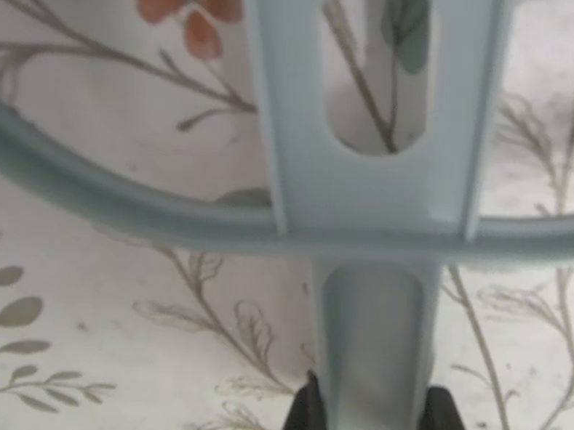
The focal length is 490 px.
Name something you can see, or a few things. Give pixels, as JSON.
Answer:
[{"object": "brush", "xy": [377, 197]}]

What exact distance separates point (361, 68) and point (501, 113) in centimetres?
2.0

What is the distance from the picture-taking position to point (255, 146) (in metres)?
0.074

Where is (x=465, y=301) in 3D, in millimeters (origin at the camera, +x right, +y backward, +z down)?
(32, -86, 14)

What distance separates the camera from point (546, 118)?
0.200ft

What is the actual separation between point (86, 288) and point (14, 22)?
49 mm

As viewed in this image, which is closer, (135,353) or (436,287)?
(436,287)

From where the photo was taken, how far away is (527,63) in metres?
0.057

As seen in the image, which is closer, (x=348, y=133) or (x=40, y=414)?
(x=348, y=133)

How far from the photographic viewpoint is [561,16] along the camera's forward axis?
0.171ft

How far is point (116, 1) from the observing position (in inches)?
2.55

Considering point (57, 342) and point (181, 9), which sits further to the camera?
point (57, 342)

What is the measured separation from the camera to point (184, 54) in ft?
0.221

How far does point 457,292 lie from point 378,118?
3.5 cm

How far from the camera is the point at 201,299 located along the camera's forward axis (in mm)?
98

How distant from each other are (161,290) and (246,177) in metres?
0.032

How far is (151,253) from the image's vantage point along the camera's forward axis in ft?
0.306

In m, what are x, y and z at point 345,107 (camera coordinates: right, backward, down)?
(0.008, -0.067, -0.014)
